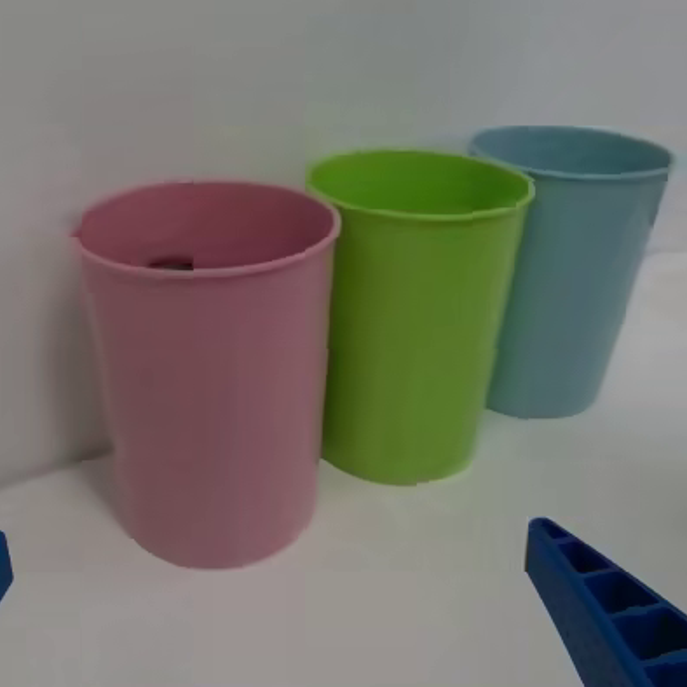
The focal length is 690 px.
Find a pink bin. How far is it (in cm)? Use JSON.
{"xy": [211, 335], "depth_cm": 37.1}
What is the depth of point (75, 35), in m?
0.42
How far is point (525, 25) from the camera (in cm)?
61.3
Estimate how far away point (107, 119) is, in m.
0.46
